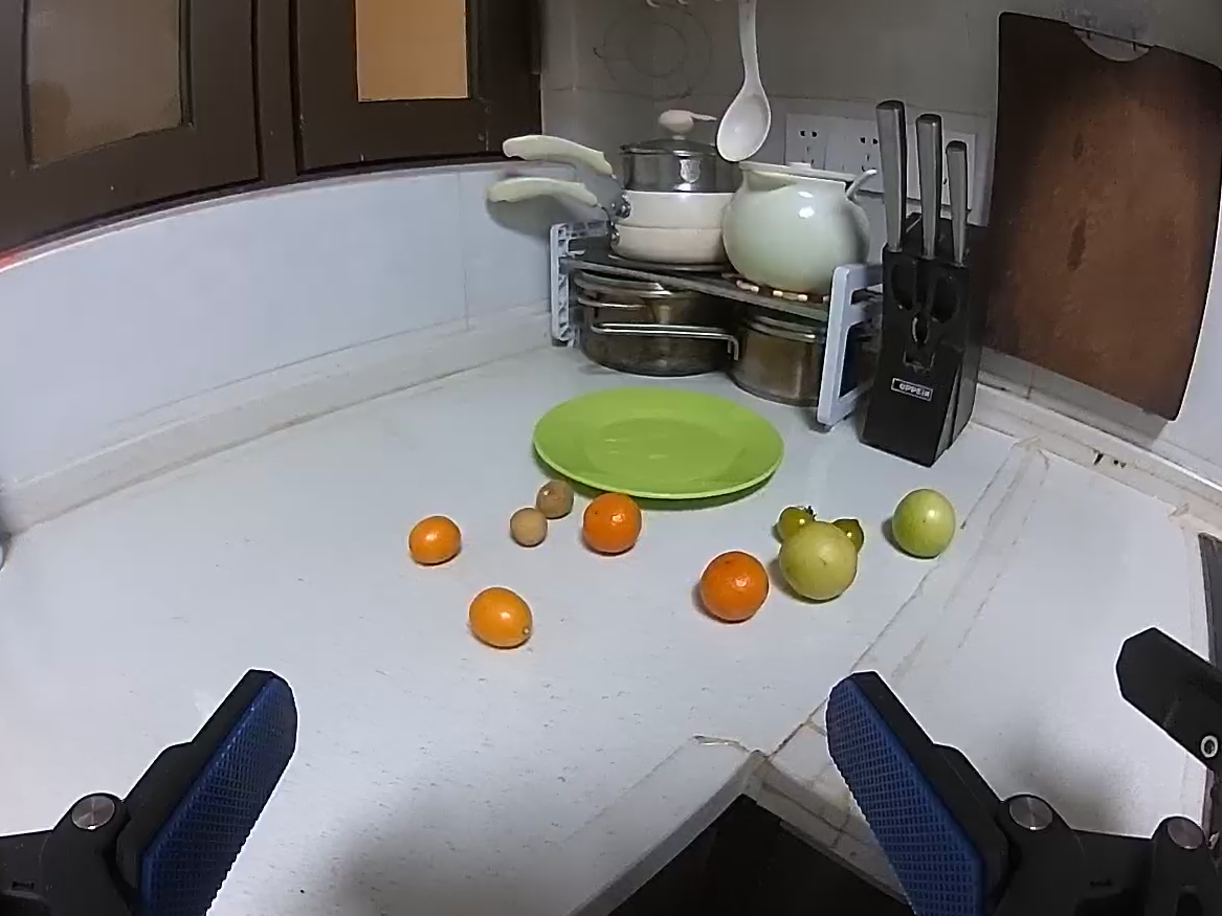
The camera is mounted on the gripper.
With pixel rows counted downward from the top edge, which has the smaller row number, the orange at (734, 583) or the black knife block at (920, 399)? The black knife block
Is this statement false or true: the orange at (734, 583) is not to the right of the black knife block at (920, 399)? True
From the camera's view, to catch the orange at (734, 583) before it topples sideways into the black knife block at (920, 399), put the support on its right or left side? Right
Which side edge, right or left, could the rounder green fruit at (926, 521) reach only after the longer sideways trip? Left
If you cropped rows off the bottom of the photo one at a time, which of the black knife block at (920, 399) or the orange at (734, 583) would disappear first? The orange
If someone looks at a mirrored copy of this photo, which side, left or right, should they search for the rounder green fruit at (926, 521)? Left
